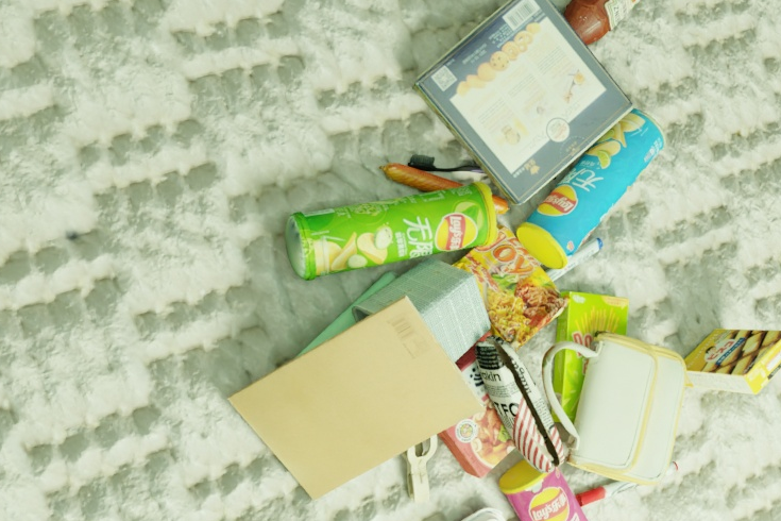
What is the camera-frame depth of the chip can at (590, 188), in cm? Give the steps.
Edges: (654, 121), (533, 256)
Actual span across the line of sight ≈ 21.5 cm
Apparent span = √((654 - 533)² + (256 - 121)²) = 181 px
Focal length ≈ 980 px
Depth = focal length × actual span / apparent span = 980 × 21.5 / 181 = 116.4 cm
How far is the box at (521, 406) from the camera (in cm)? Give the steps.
Edges: (487, 340), (554, 471)
Actual span across the line of sight ≈ 15.9 cm
Apparent span = √((554 - 487)² + (471 - 340)²) = 147 px
Depth = focal length × actual span / apparent span = 980 × 15.9 / 147 = 106.0 cm
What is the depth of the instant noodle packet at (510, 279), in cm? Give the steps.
Edges: (474, 247), (540, 330)
Actual span across the line of sight ≈ 11.9 cm
Apparent span = √((540 - 474)² + (330 - 247)²) = 106 px
Depth = focal length × actual span / apparent span = 980 × 11.9 / 106 = 110.0 cm
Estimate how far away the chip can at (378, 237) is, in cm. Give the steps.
Edges: (287, 249), (496, 213)
Actual span across the line of sight ≈ 22.6 cm
Apparent span = √((496 - 287)² + (249 - 213)²) = 212 px
Depth = focal length × actual span / apparent span = 980 × 22.6 / 212 = 104.5 cm
